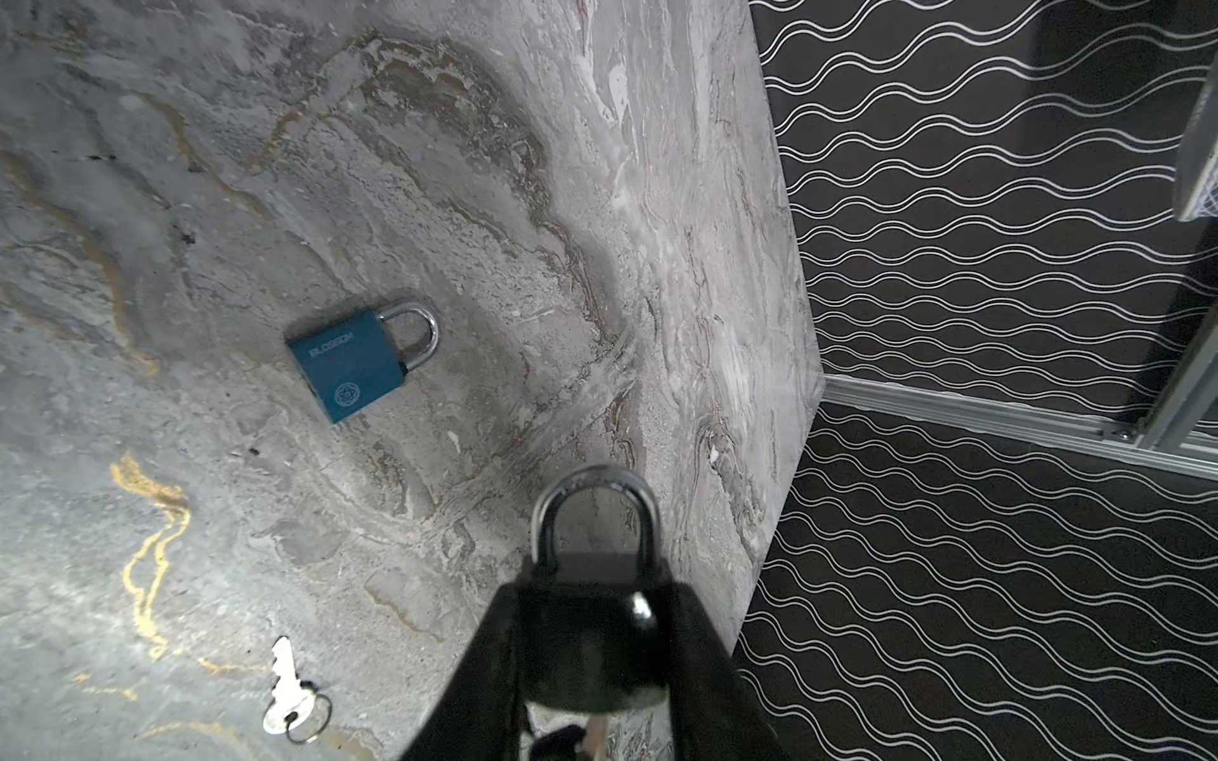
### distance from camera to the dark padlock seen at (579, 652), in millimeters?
That's 82 mm.

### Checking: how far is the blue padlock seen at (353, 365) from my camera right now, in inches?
It's roughly 7.3 in from the lens.

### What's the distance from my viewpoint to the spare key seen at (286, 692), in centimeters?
Its depth is about 19.4 cm.

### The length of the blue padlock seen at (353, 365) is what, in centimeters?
It comes to about 6.1 cm.

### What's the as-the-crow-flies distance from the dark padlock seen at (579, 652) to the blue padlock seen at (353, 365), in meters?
Straight line: 0.154 m.

